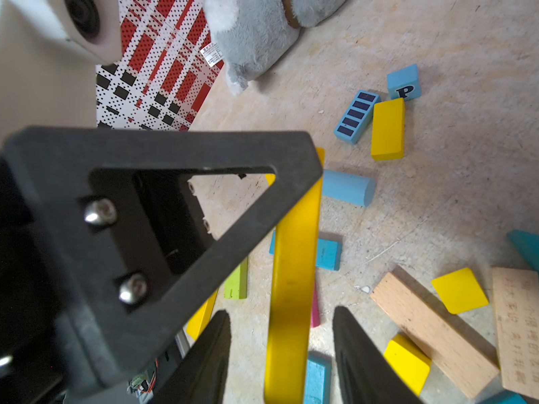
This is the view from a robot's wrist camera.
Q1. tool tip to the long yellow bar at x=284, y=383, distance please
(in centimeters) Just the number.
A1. 1.8

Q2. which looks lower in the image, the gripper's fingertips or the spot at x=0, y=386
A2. the spot at x=0, y=386

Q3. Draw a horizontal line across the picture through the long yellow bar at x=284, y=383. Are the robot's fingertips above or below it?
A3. above

